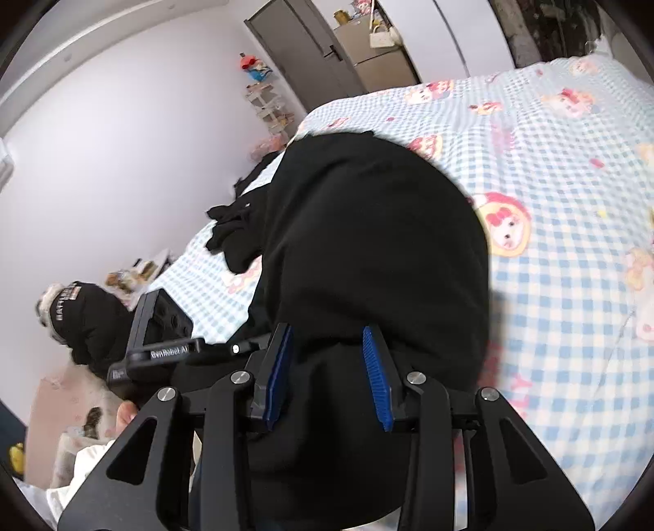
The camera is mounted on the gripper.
(1) How far off is the spot at pixel (x=354, y=295) from whoever took this picture, in inches? Number only.
Solution: 5.4
(2) Along the optical axis, what's the offset from the spot at pixel (x=367, y=289) to the spot at pixel (x=522, y=387), in inches? Number only.
Solution: 0.9
(3) From the camera, how far is the spot at pixel (x=138, y=239), in inches? Number only.
Solution: 64.5
(4) From the camera, how far is the spot at pixel (x=381, y=258), in inches? Number only.
Solution: 5.6
(5) In this picture, how far from the camera is the spot at pixel (x=119, y=265), in inches? Number only.
Solution: 60.4
